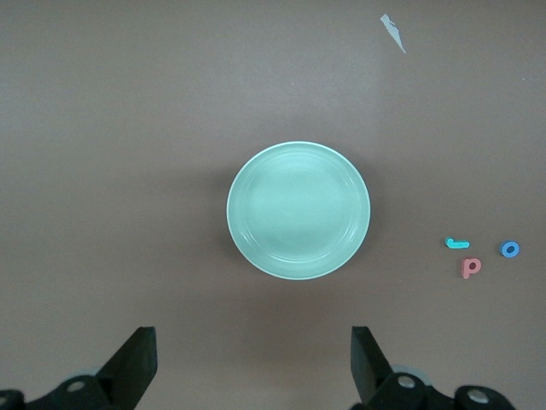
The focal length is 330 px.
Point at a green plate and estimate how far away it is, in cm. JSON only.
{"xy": [299, 200], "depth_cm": 47.5}
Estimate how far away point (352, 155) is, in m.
0.460
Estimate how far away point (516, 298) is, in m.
0.506
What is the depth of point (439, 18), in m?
0.415
